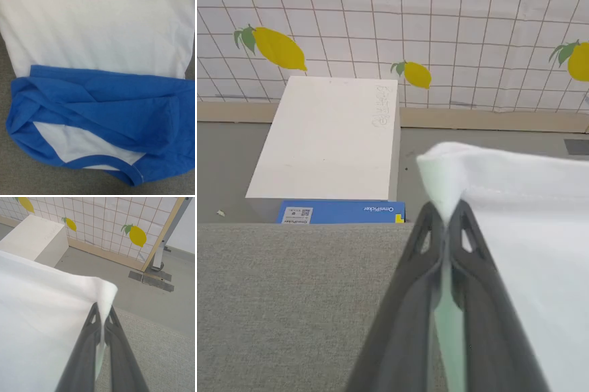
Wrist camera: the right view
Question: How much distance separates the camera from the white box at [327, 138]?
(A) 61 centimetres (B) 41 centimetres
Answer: (A) 61 centimetres

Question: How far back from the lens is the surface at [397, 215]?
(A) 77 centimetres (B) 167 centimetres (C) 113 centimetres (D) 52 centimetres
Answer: (D) 52 centimetres

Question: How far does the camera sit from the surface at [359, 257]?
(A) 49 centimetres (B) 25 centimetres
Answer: (B) 25 centimetres

